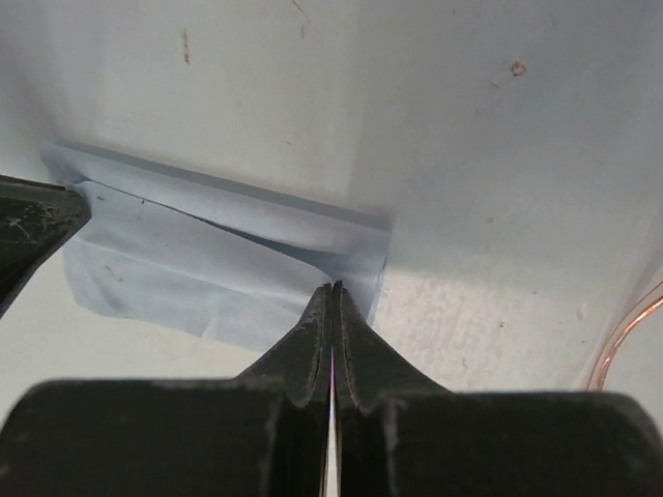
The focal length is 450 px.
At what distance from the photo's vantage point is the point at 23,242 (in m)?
0.149

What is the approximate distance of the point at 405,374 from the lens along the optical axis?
8.0 cm

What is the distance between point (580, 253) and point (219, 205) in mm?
127

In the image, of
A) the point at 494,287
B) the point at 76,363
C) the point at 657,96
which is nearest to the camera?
the point at 657,96

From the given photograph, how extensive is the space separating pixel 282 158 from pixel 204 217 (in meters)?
0.039

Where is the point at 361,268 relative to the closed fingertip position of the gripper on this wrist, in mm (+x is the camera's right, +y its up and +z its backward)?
(10, 10, -15)

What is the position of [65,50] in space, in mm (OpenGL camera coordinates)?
(-93, 70, -157)

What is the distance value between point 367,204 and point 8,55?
0.462 ft

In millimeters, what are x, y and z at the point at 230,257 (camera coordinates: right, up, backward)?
(-39, -3, -173)

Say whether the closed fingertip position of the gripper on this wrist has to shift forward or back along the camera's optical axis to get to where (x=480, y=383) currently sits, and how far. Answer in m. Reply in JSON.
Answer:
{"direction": "forward", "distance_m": 0.024}

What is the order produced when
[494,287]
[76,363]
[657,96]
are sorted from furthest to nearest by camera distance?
[76,363] > [494,287] > [657,96]

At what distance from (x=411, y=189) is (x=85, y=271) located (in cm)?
14.2

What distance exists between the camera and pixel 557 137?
134mm

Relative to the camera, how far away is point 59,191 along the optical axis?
0.524 ft

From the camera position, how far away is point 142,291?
19.0cm

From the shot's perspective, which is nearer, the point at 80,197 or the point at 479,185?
the point at 479,185

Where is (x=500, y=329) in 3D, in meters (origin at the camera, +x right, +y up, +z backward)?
(0.062, -0.030, -0.163)

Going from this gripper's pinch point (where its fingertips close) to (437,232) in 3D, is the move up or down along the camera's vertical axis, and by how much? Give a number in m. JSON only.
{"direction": "up", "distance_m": 0.022}

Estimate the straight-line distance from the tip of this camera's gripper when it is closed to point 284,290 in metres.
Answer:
0.031

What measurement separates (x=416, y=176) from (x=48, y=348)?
0.634ft

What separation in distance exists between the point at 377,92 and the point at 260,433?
12.7 cm

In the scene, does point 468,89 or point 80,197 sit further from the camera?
point 80,197

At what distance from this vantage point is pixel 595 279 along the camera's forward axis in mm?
148

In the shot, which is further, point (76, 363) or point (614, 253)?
point (76, 363)

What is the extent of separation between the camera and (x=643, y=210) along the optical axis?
0.450 ft

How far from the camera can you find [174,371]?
0.673 ft

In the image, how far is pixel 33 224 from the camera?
5.94 inches
